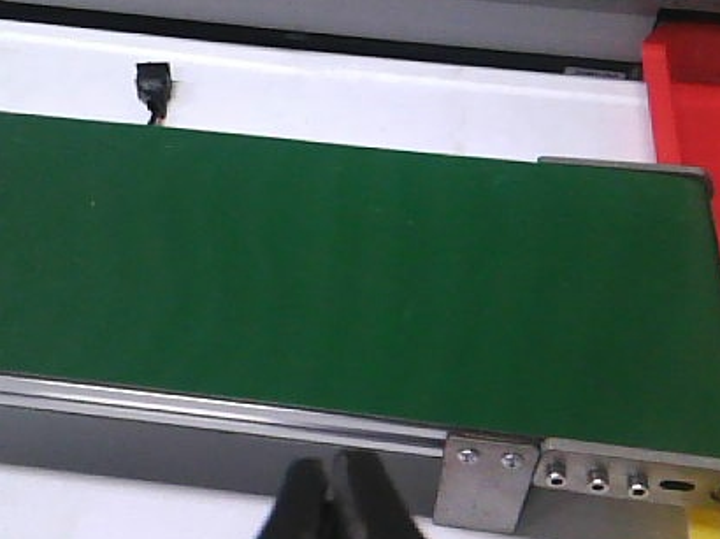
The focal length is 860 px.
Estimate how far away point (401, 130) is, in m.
0.52
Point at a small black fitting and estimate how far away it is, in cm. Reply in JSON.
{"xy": [150, 86], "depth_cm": 53.1}
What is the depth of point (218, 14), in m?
0.58
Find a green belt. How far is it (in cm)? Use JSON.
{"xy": [227, 265], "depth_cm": 36.2}
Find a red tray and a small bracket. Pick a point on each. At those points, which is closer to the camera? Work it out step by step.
Red tray: pixel (685, 79), depth ~ 54.5 cm
Small bracket: pixel (485, 483), depth ~ 32.9 cm
Depths: 32.9 < 54.5
Answer: small bracket
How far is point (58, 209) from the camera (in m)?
0.38
